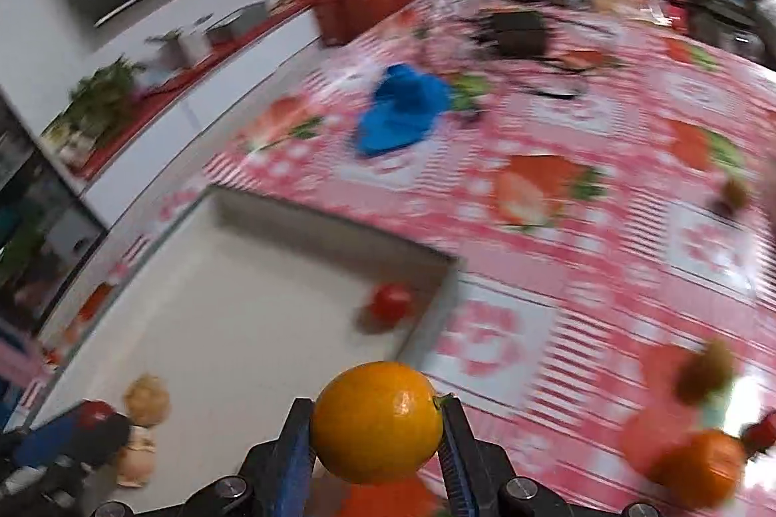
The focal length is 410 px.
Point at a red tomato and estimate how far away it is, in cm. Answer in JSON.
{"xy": [392, 301], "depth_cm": 21.2}
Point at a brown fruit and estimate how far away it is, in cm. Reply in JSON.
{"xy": [711, 367], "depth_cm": 14.9}
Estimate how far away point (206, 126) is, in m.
1.534
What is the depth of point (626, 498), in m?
0.146
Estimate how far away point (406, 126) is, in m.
0.318
